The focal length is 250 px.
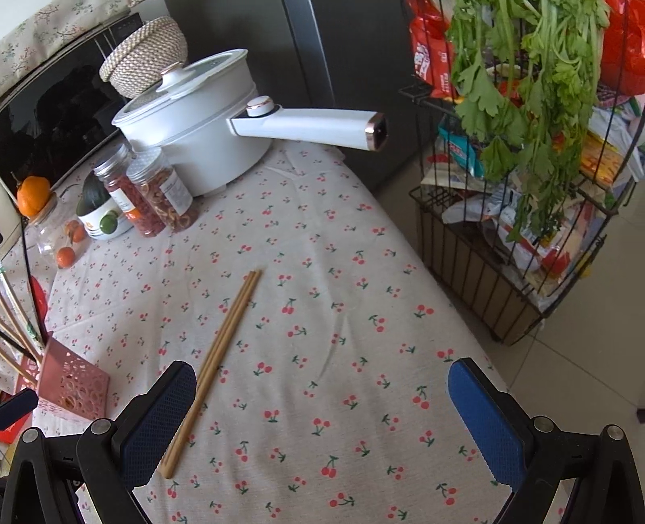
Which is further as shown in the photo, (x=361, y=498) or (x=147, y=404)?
(x=361, y=498)

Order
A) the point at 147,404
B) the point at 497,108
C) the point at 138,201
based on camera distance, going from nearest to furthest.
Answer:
the point at 147,404
the point at 497,108
the point at 138,201

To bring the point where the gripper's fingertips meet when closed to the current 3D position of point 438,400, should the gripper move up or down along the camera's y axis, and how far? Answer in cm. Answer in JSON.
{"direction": "down", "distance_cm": 6.2}

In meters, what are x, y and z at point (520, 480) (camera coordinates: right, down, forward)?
(0.050, 0.053, 0.049)

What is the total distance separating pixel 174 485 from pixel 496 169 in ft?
1.243

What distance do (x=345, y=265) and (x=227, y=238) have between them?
0.546 feet

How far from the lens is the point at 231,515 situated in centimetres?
17.3

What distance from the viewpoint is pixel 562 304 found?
0.516 metres

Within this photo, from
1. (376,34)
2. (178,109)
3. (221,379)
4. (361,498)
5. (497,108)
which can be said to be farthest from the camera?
(376,34)

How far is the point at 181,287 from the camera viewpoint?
340 millimetres

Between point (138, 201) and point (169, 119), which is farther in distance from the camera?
point (138, 201)

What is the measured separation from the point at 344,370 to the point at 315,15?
56.0 centimetres

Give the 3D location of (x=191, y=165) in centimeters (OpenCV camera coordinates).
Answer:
(-18.9, -15.1, 37.7)

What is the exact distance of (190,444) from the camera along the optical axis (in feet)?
0.718

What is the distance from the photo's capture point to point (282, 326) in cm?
27.8

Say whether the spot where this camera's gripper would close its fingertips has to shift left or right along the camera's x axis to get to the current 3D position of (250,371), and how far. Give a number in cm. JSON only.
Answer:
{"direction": "left", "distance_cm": 6.8}

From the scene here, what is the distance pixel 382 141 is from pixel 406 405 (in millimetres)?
256

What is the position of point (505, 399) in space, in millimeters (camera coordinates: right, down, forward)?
(57, 41, 75)

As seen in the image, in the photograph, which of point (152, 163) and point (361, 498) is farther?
point (152, 163)

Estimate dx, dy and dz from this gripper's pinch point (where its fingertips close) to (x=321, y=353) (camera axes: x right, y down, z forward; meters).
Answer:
(-0.003, 0.035, 0.124)

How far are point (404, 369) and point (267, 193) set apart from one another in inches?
11.96

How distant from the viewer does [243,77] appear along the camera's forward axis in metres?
0.355

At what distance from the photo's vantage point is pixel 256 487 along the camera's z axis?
188 millimetres

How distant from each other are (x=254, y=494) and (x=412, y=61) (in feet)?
3.050

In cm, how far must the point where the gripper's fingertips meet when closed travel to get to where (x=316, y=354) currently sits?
13.0

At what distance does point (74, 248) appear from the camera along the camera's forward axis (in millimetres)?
459

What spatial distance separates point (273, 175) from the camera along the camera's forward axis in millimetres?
435
